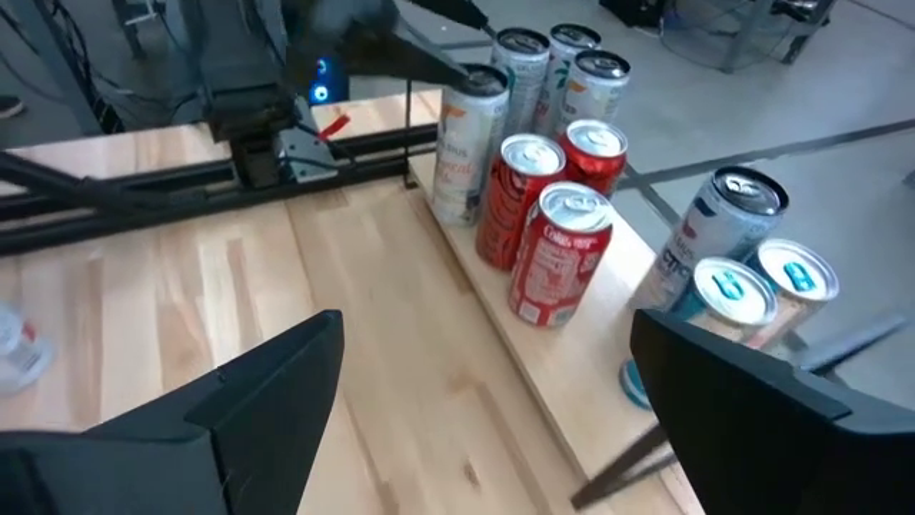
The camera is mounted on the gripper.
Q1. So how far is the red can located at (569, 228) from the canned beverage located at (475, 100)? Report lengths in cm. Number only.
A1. 13.4

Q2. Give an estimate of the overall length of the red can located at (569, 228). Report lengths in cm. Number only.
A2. 12.7

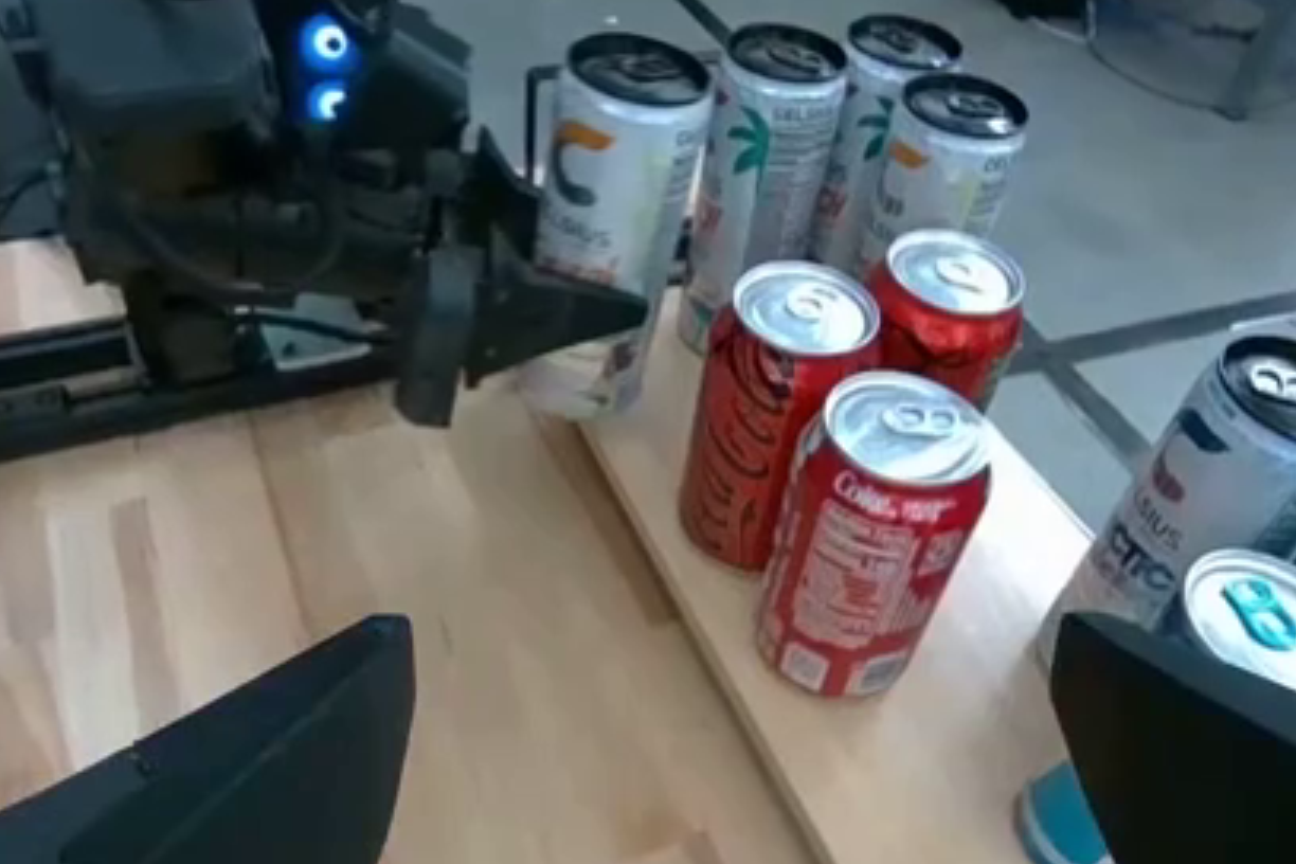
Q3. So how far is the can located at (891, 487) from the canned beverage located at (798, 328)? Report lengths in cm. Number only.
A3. 7.6

